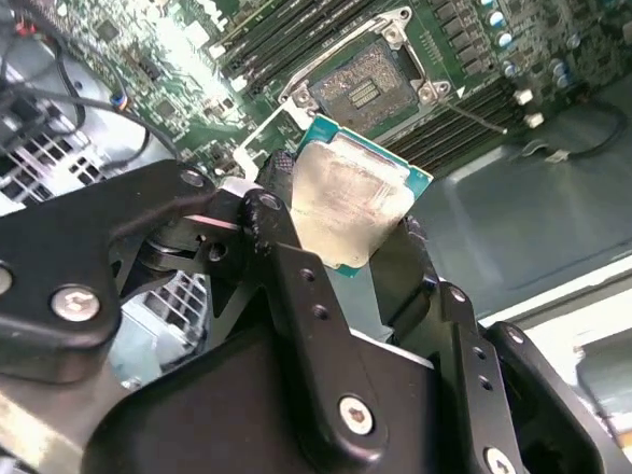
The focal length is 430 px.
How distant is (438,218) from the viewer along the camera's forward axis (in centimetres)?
30.5

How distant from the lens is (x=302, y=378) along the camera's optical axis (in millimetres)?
66

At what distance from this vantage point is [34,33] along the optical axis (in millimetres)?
269

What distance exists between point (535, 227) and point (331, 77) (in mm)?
160

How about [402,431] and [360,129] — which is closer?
[402,431]

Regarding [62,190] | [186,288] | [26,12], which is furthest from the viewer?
[186,288]

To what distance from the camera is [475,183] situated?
31.1 centimetres

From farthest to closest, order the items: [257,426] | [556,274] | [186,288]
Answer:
[186,288] → [556,274] → [257,426]

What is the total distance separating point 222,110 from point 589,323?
0.258 meters

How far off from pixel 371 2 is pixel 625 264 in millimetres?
201

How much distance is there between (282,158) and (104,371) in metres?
0.091

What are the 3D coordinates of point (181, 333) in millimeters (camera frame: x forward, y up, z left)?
(331, -75, 104)

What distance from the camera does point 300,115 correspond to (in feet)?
0.963

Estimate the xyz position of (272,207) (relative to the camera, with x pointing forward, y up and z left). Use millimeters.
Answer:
(113, 8, 11)

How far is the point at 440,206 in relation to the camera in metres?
0.314

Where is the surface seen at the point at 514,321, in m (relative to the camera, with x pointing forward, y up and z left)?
(0.212, -0.042, -0.098)

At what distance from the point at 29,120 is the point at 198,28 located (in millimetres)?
117

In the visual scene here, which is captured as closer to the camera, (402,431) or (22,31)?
(402,431)

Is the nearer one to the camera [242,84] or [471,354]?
[471,354]

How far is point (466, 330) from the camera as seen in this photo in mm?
102

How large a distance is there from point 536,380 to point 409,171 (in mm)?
73

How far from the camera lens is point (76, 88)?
305 mm

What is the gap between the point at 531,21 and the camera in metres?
0.266
